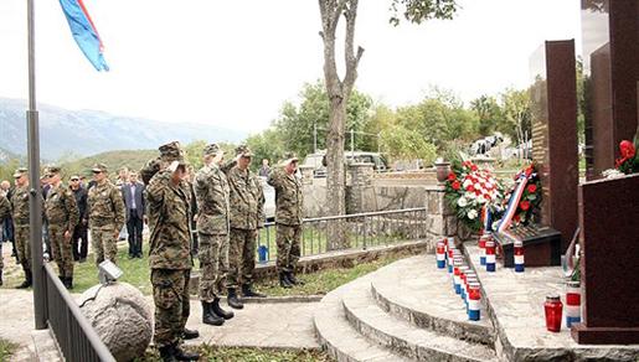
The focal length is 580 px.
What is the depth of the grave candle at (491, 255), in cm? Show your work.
Edges: (490, 239), (491, 271)
Actual size ≈ 35.0 cm
Size in pixels = √((491 − 490)² + (271 − 239)²) = 32 px
Depth = focal length × actual size / size in pixels = 580 × 35.0 / 32 = 634.4 cm
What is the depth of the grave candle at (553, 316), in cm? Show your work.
Edges: (553, 294), (553, 332)
Actual size ≈ 25.1 cm
Size in pixels = 332 − 294 = 38 px
Depth = focal length × actual size / size in pixels = 580 × 25.1 / 38 = 383.1 cm
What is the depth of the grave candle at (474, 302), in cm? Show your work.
Edges: (474, 283), (473, 321)
Actual size ≈ 31.8 cm
Size in pixels = √((474 − 473)² + (321 − 283)²) = 38 px
Depth = focal length × actual size / size in pixels = 580 × 31.8 / 38 = 485.4 cm
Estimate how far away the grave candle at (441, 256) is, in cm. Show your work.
Edges: (440, 239), (440, 269)
Actual size ≈ 40.7 cm
Size in pixels = 269 − 239 = 30 px
Depth = focal length × actual size / size in pixels = 580 × 40.7 / 30 = 786.9 cm
